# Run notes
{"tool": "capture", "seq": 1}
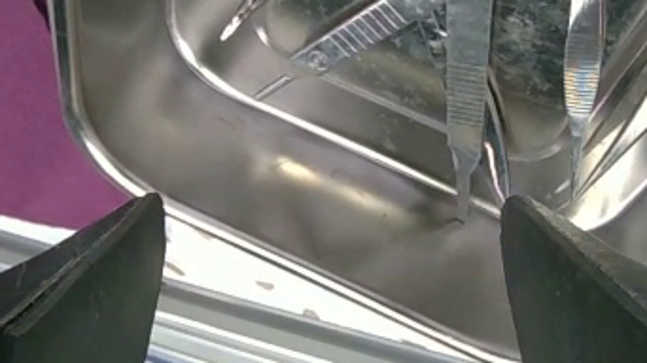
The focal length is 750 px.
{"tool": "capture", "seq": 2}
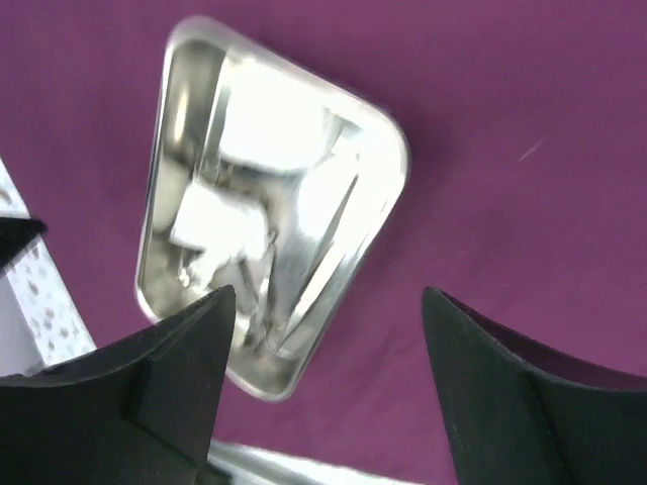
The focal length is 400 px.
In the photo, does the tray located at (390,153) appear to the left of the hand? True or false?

False

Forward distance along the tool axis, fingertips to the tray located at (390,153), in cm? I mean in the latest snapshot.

11.5

